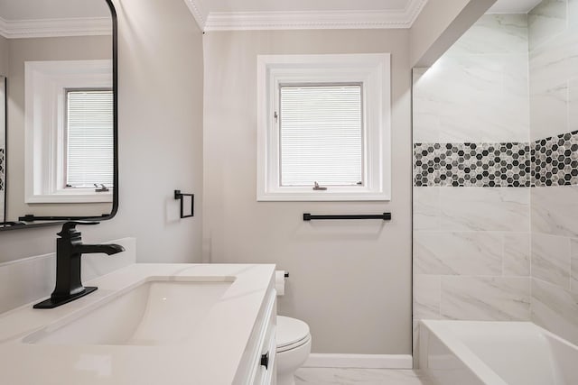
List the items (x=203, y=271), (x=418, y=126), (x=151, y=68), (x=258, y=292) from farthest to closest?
(x=418, y=126) → (x=151, y=68) → (x=203, y=271) → (x=258, y=292)

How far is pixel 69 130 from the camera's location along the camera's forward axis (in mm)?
948

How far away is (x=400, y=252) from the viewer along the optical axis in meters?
2.21

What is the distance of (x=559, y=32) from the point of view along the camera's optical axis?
196 cm

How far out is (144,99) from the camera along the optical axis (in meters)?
1.43

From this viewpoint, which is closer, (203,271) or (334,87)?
(203,271)

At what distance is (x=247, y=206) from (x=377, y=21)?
4.86 feet

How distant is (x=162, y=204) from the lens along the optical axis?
1607 mm

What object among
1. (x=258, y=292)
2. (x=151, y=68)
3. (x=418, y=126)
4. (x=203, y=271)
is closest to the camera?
(x=258, y=292)

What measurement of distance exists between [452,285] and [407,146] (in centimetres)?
95

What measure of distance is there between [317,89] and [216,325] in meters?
1.97

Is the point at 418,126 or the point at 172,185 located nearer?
the point at 172,185

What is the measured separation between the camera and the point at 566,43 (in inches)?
75.7

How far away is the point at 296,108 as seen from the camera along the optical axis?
7.72 ft

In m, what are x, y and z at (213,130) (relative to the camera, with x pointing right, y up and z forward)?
(-0.51, 0.42, 2.27)

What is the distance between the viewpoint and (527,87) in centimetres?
218

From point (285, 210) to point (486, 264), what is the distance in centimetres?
135

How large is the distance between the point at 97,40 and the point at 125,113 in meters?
0.27

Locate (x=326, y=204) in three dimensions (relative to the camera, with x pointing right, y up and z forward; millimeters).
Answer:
(247, -77, 2221)

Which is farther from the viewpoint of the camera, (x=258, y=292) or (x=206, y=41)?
(x=206, y=41)

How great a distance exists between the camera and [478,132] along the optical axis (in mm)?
2188

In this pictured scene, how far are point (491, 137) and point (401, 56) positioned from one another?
31.0 inches

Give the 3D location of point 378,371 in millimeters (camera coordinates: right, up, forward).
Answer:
(571, -1142, 2143)
